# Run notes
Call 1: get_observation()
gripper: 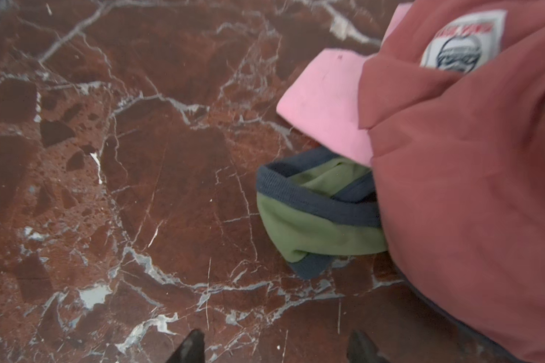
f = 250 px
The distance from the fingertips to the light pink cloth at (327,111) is 16.2 cm.
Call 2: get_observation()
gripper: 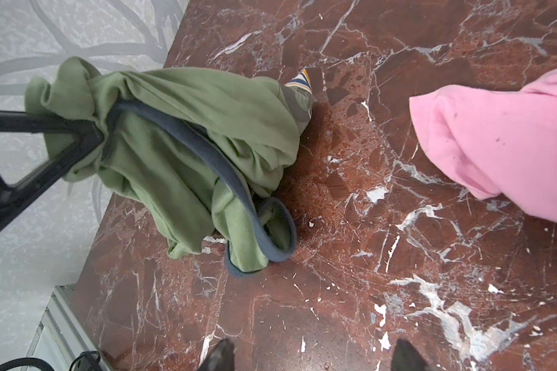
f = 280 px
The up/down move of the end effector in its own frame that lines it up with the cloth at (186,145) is 1.5 cm up.
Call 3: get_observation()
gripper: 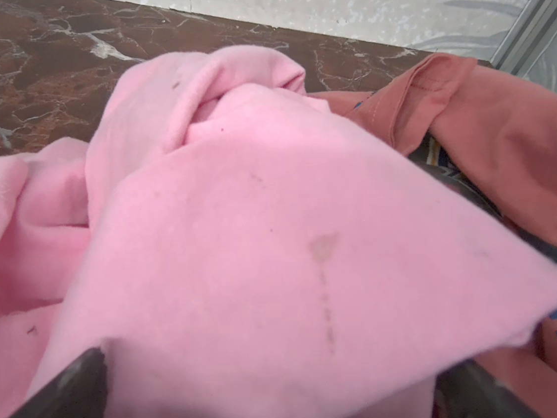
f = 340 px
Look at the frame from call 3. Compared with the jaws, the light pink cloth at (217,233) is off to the left.
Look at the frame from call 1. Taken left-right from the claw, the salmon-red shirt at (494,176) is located 11.3 cm to the right.
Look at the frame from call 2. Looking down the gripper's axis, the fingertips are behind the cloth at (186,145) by 15.6 cm.
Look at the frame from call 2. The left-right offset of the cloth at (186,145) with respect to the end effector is 9.5 cm to the left.
